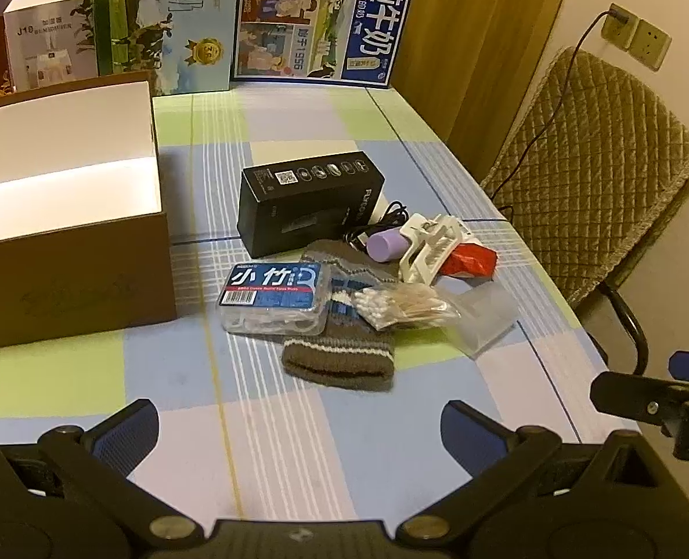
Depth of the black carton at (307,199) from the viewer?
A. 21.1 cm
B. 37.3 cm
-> B.
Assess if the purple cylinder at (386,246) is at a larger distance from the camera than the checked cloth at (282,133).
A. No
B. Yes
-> A.
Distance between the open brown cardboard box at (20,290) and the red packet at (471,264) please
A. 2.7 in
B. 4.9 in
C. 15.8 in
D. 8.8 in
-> C.
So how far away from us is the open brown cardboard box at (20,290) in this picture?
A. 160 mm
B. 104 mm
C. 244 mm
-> C.
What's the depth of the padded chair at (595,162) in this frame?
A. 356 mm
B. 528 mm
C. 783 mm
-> C.
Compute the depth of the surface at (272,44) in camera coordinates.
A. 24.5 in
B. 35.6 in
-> A.
